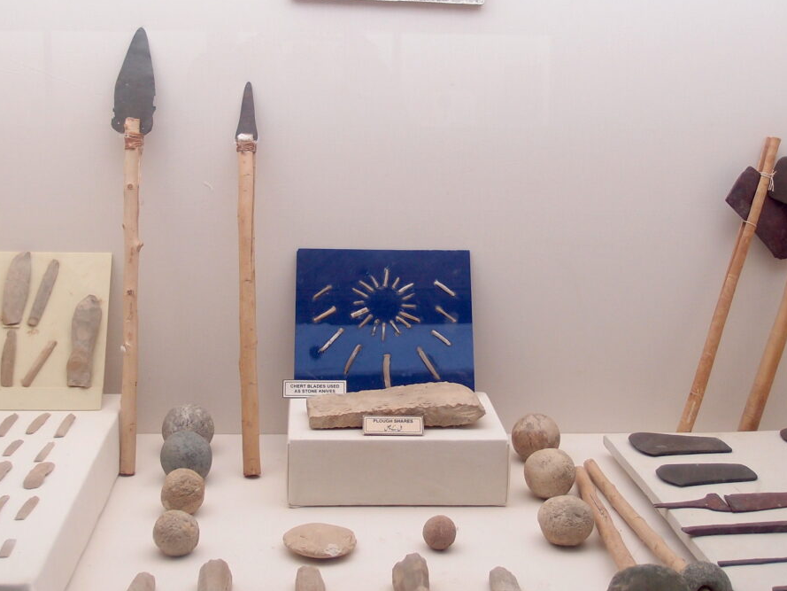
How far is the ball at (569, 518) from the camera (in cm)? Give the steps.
Edges: (537, 521), (594, 521)
Actual size across the view ≈ 6.4 cm
Size in the image = 594 - 537 = 57 px
Focal length ≈ 1030 px
Depth = focal length * actual size / size in the image = 1030 * 6.4 / 57 = 115.6 cm
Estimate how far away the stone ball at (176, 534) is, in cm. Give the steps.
Edges: (176, 510), (176, 558)
Actual size across the view ≈ 6.0 cm
Size in the image = 558 - 510 = 48 px
Depth = focal length * actual size / size in the image = 1030 * 6.0 / 48 = 128.8 cm
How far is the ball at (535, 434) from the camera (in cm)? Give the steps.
Edges: (511, 443), (557, 425)
Actual size across the view ≈ 7.3 cm
Size in the image = sqrt((557 - 511)^2 + (443 - 425)^2) = 49 px
Depth = focal length * actual size / size in the image = 1030 * 7.3 / 49 = 153.4 cm
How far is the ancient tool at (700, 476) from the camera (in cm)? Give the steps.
Edges: (656, 476), (755, 473)
Actual size across the view ≈ 12.8 cm
Size in the image = sqrt((755 - 656)^2 + (476 - 473)^2) = 99 px
Depth = focal length * actual size / size in the image = 1030 * 12.8 / 99 = 133.2 cm
